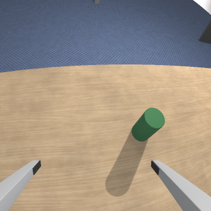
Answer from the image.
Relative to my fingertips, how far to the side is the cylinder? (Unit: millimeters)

Estimate: 82 millimetres to the right.

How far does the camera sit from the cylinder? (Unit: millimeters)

It's 241 millimetres away.

